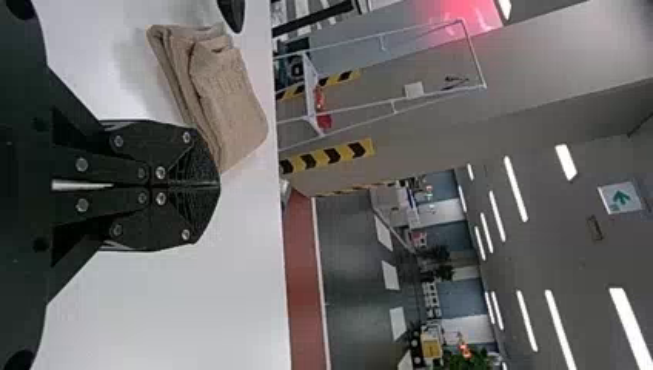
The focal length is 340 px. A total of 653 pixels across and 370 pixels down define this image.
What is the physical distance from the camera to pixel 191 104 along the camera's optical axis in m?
0.432

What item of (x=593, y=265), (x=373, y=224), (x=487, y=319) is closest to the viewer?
(x=593, y=265)

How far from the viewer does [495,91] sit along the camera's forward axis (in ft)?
7.232

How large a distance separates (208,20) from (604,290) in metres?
4.612

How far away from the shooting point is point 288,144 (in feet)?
8.529

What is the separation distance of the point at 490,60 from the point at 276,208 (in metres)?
2.184

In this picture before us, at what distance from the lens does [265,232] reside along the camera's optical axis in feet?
2.008

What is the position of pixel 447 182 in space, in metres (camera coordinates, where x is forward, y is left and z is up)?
(15.412, -5.342, 0.042)

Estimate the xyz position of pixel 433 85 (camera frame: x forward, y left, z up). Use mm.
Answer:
(2380, -727, 699)

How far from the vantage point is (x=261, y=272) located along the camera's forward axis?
0.566 meters

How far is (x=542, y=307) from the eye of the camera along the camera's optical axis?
20.092ft

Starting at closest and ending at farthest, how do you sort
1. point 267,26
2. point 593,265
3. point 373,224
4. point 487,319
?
point 267,26 → point 593,265 → point 373,224 → point 487,319

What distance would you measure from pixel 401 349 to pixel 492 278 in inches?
233.31

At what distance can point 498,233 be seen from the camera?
8.831 m

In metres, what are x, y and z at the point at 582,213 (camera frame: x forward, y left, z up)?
(3.699, -2.806, -0.334)

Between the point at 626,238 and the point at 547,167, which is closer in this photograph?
the point at 626,238

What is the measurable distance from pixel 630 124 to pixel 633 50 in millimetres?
686

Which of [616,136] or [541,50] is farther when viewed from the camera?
[616,136]

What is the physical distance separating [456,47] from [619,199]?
177.3cm

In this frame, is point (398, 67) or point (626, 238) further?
point (626, 238)

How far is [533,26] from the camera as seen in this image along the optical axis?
7.326 feet

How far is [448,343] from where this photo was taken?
46.676ft

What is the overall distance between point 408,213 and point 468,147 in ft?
22.178
